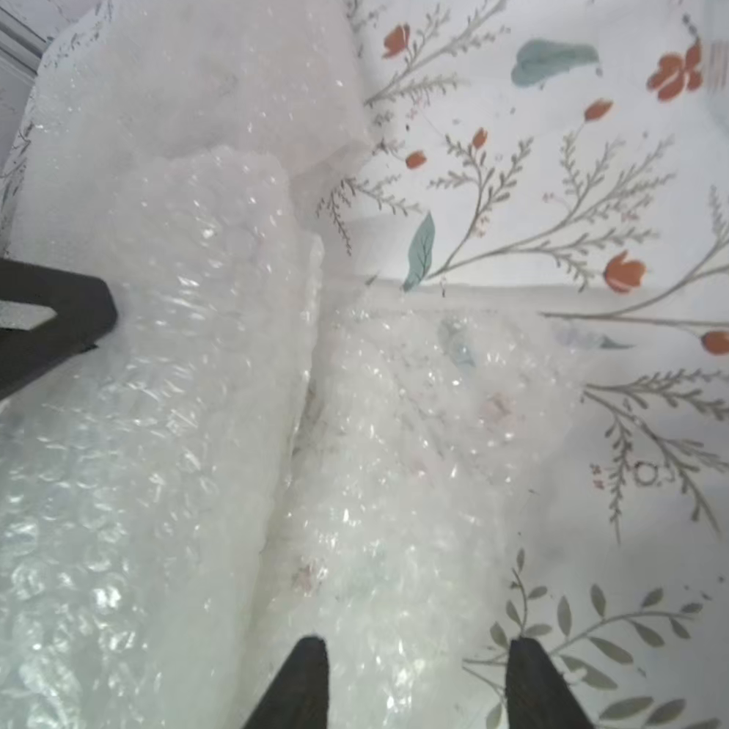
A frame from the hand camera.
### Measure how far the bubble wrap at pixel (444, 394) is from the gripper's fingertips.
~86 mm

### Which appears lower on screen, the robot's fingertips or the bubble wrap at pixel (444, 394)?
the robot's fingertips

